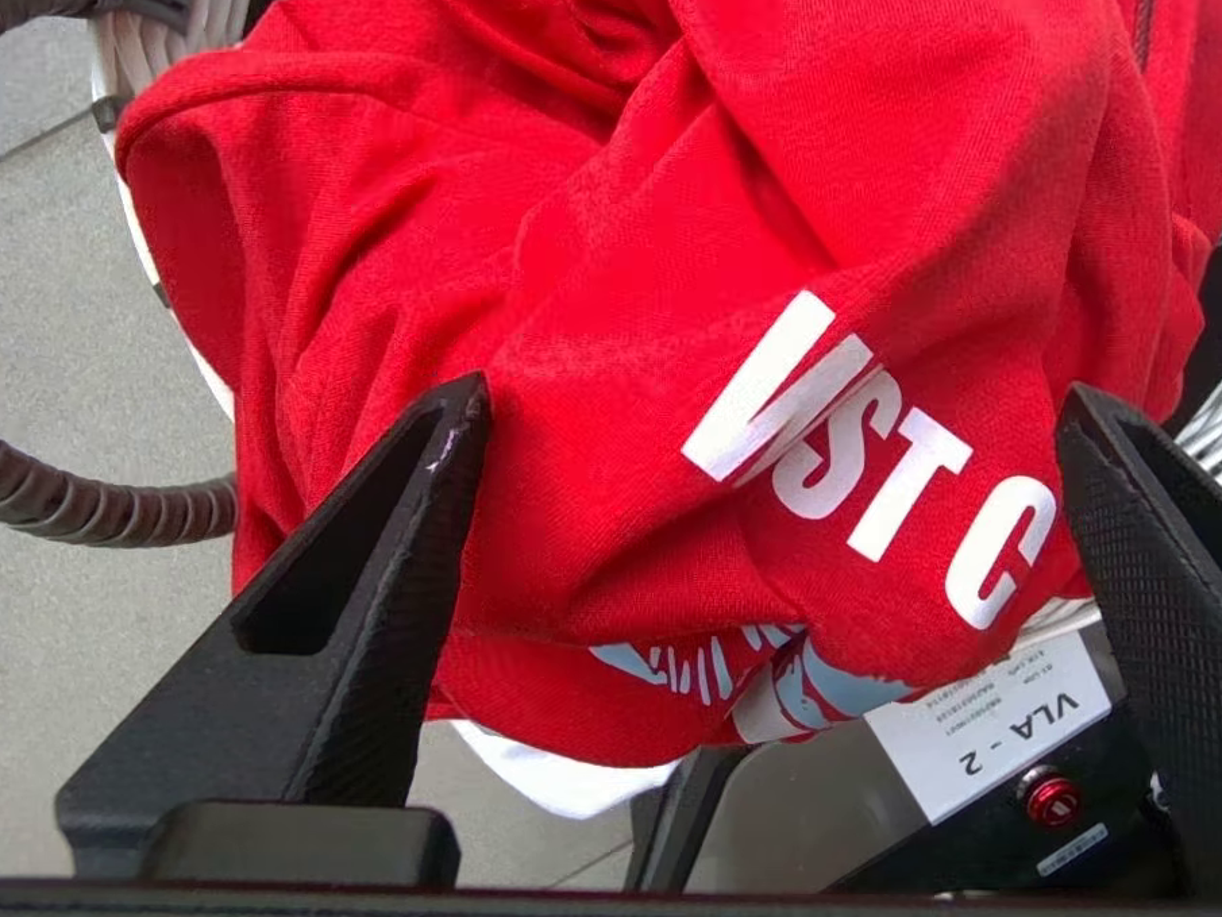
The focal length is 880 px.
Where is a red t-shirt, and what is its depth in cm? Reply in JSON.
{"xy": [669, 281], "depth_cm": 12.4}
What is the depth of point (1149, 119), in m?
0.145
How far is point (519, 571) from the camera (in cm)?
12.1
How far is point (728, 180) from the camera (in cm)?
13.0
